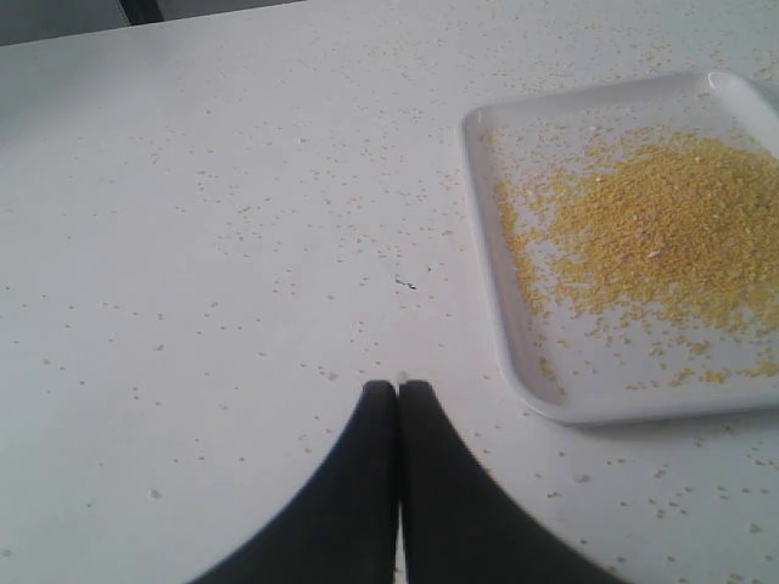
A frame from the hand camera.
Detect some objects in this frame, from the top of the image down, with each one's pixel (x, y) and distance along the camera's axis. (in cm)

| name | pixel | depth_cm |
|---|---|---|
| yellow grain pile | [681, 229] | 31.7 |
| white plastic tray | [566, 374] | 27.1 |

